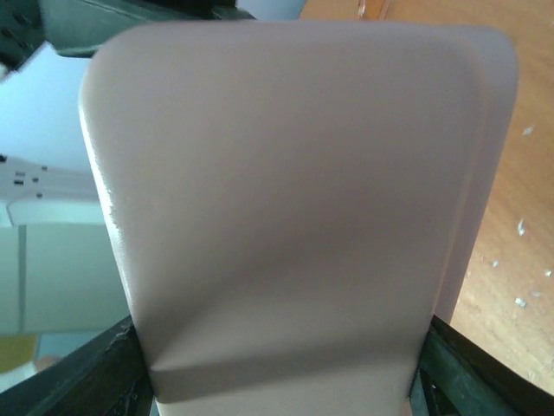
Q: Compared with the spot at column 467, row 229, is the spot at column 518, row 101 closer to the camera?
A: No
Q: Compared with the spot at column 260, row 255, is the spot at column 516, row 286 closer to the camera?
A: No
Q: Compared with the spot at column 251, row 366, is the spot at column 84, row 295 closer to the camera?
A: No
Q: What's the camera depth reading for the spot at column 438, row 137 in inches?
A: 2.4 in
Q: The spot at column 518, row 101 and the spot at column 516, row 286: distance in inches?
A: 5.2 in
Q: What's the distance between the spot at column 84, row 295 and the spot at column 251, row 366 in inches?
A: 78.9 in
